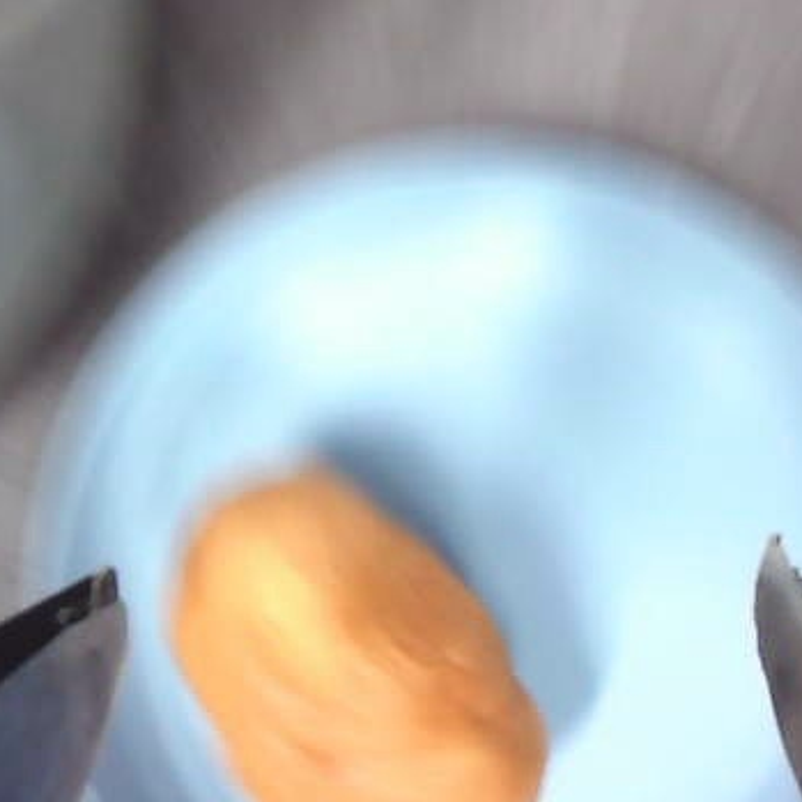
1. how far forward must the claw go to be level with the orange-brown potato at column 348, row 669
2 inches
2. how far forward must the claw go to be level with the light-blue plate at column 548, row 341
5 inches
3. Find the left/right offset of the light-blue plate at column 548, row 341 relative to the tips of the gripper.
right by 1 inch
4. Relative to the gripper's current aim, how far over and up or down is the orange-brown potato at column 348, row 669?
left by 1 inch, down by 2 inches
